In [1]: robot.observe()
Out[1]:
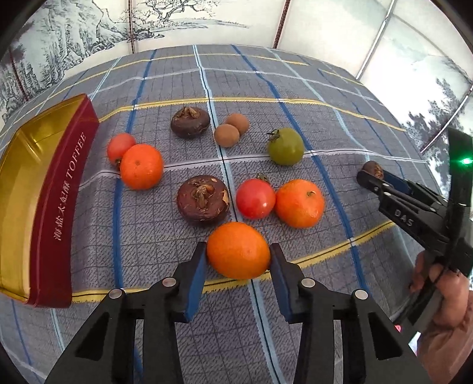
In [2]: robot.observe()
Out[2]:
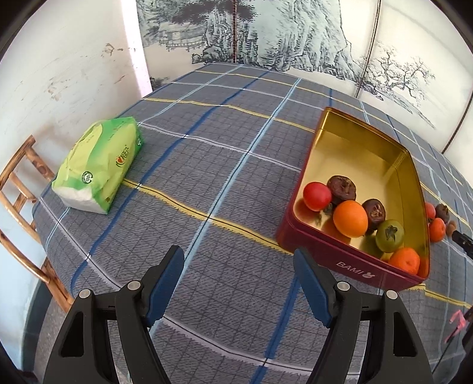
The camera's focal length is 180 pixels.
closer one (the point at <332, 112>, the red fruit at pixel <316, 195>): the red fruit at pixel <316, 195>
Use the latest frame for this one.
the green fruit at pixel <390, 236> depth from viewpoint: 0.137 metres
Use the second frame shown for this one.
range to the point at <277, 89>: 0.398 metres
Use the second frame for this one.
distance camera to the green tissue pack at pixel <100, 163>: 0.169 metres
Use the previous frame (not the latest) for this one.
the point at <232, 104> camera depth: 0.227 metres
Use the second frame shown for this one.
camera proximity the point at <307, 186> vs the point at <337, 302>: the point at <337, 302>
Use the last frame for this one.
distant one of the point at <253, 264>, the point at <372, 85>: the point at <372, 85>
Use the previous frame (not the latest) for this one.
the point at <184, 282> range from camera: 0.075 metres
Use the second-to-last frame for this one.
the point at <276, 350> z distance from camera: 0.099 metres
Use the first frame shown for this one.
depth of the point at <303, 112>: 0.245 metres
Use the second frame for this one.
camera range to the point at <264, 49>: 0.527 metres
